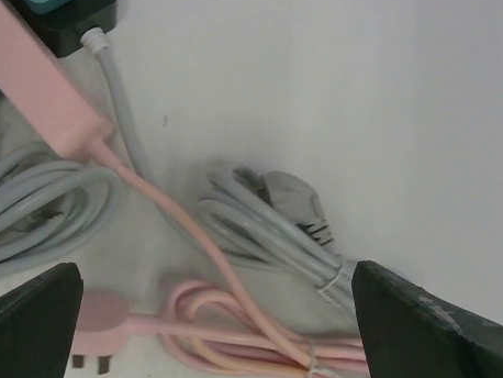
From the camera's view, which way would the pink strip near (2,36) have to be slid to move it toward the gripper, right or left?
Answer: right
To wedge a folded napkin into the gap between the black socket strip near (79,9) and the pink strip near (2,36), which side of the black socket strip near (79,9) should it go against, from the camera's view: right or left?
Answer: left
